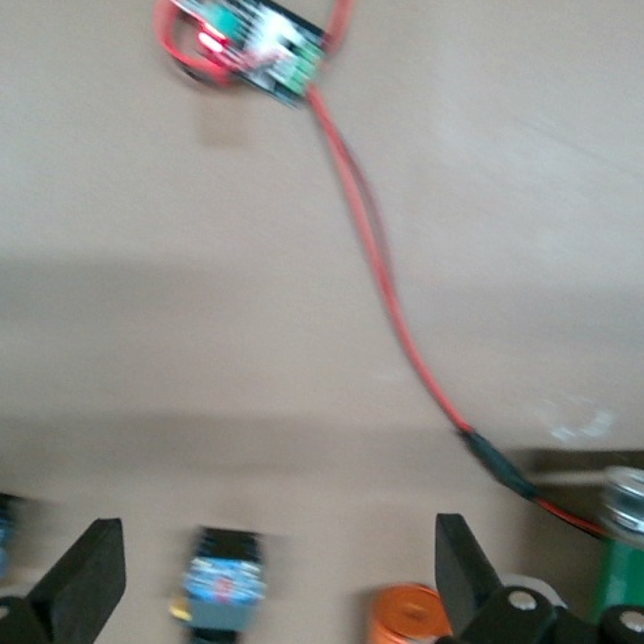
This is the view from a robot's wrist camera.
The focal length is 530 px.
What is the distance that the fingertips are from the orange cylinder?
15.8cm
